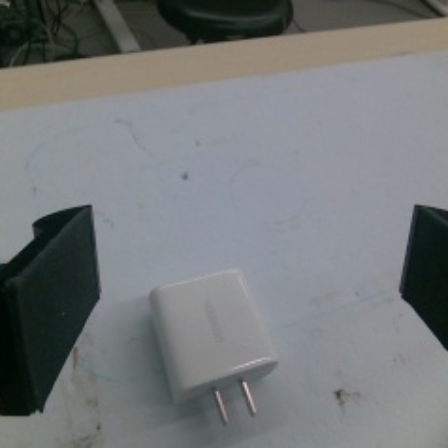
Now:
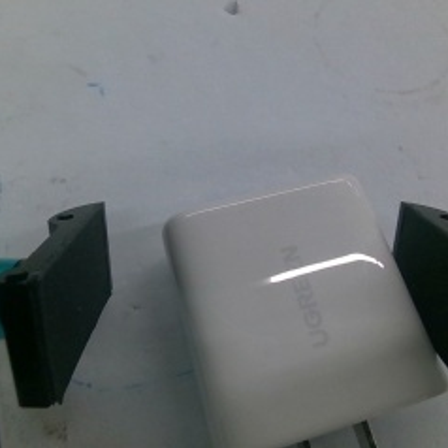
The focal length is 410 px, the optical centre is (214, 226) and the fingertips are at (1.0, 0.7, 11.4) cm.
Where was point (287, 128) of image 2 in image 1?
[214, 243]
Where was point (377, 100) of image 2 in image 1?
[263, 227]
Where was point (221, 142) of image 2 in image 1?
[178, 251]
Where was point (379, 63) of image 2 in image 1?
[265, 206]
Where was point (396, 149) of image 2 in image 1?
[272, 254]
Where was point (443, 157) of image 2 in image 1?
[296, 257]
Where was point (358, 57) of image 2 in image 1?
[254, 203]
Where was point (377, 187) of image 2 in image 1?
[261, 273]
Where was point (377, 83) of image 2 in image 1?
[263, 218]
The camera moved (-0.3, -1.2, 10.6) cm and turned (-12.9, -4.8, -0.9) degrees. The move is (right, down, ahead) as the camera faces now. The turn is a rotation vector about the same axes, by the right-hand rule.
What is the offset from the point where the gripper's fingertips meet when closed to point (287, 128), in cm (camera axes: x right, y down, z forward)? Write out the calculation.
Same point in image 1: (214, 243)
Lens distortion: small
With the camera's turn undone = (214, 243) rotated by (12.9, 4.8, 0.9) degrees = (249, 150)
Disparity in x = 249 − 287 = -38 px
Pixels from centre = 249 − 214 = 35 px
Depth = (focal length × move right − pixels from centre × move ahead) ÷ disparity = (410 × (-0.3) − 35 × 10.6) ÷ (-38) = (-123 − 371) ÷ (-38) = -494 ÷ (-38) = 13.0 cm
Right of the camera = (x − centre x) × depth ÷ focal length = (287 − 214) × 13.0 ÷ 410 = 2.3 cm
Down from the camera = (y − centre y) × depth ÷ focal length = (128 − 226) × 13.0 ÷ 410 = -3.1 cm
From the fingertips = (right, down, depth) − fingertips = (2.3, -3.1, 13.0) − (1.0, 0.7, 11.4) = (1.3, -3.8, 1.6) cm
Between the fingers? no
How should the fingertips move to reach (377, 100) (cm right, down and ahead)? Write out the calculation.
Same point in image 1: (263, 227)
Lens distortion: small
With the camera's turn undone = (263, 227) rotated by (12.9, 4.8, 0.9) degrees = (301, 134)
Disparity in x = 301 − 377 = -76 px
Pixels from centre = 301 − 214 = 87 px
Depth = (focal length × move right − pixels from centre × move ahead) ÷ disparity = (410 × (-0.3) − 87 × 10.6) ÷ (-76) = (-123 − 922.2) ÷ (-76) = -1045.2 ÷ (-76) = 13.8 cm
Right of the camera = (x − centre x) × depth ÷ focal length = (377 − 214) × 13.8 ÷ 410 = 5.5 cm
Down from the camera = (y − centre y) × depth ÷ focal length = (100 − 226) × 13.8 ÷ 410 = -4.2 cm
From the fingertips = (right, down, depth) − fingertips = (5.5, -4.2, 13.8) − (1.0, 0.7, 11.4) = (4.5, -4.9, 2.4) cm
Between the fingers? no
